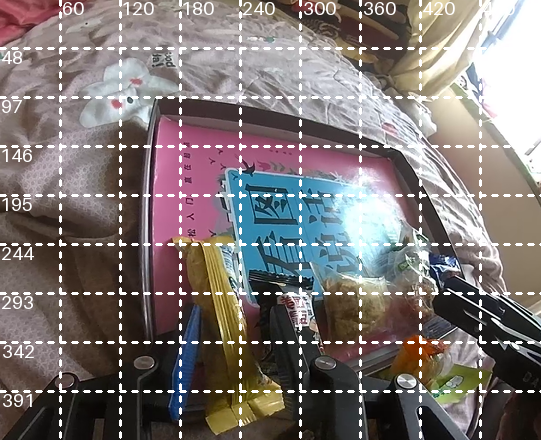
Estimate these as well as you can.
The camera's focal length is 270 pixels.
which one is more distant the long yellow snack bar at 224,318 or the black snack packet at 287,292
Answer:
the black snack packet
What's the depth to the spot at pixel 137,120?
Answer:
202 mm
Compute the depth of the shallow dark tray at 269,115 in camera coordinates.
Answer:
251 mm
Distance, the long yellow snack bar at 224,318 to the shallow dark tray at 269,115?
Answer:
200 mm
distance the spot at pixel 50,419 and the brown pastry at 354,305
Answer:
164 mm
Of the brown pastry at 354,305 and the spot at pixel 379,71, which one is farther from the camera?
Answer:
the spot at pixel 379,71
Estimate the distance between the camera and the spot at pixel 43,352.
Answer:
81 mm
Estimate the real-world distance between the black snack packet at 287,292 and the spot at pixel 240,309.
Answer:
31 mm
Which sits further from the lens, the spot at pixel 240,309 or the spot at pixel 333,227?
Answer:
the spot at pixel 333,227
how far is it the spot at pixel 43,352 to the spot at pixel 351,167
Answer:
318 mm
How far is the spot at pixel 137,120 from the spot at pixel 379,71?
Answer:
1809 mm
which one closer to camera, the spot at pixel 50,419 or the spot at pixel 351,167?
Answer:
the spot at pixel 50,419
